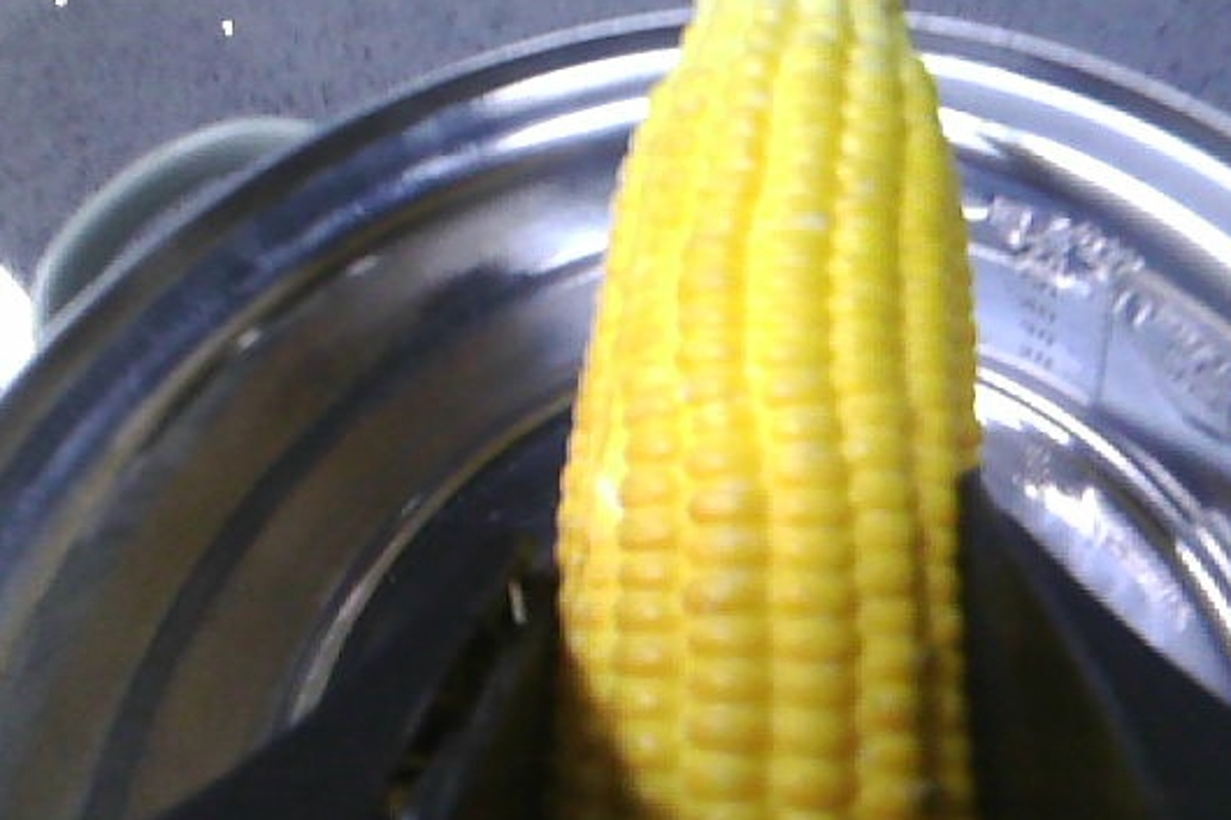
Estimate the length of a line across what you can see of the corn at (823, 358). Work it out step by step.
Actual size ≈ 3.7 cm
Endpoints: (588, 358), (972, 358)
Size in pixels = 972 - 588 = 384 px
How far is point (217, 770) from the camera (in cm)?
19.7
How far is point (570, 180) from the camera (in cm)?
21.8
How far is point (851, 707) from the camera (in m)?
0.086
